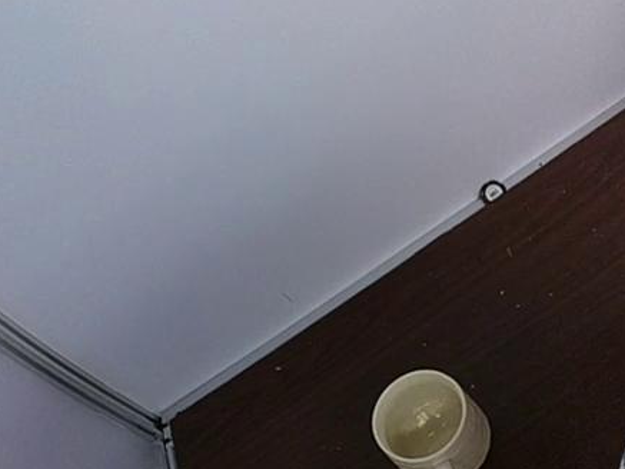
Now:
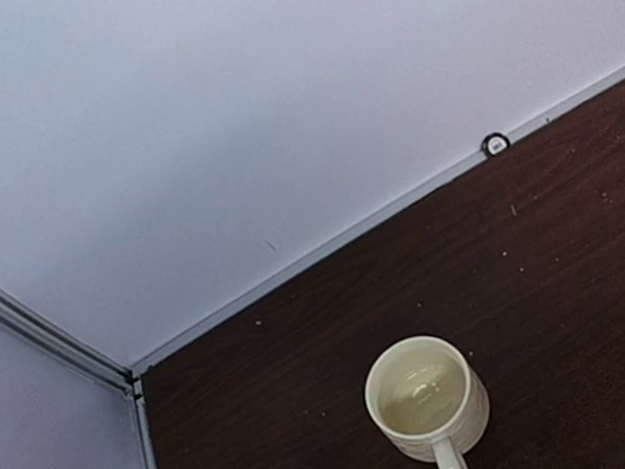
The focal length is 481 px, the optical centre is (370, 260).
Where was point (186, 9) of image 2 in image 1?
[199, 85]
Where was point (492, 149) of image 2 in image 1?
[489, 196]
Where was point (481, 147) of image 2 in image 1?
[479, 196]
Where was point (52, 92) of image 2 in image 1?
[83, 161]
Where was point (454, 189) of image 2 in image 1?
[454, 236]
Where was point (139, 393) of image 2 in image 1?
[168, 438]
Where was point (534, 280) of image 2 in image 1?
[529, 315]
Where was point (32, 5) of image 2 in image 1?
[63, 84]
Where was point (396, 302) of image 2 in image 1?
[404, 343]
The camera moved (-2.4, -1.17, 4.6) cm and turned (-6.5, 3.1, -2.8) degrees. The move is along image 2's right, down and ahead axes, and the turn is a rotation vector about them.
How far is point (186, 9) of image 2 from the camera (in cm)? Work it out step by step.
In image 1: (199, 85)
Lens distortion: too large to triangulate
Depth by eye ≈ 37.7 cm
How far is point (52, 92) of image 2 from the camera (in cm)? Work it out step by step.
In image 1: (83, 161)
Lens distortion: too large to triangulate
Depth by eye ≈ 36.6 cm
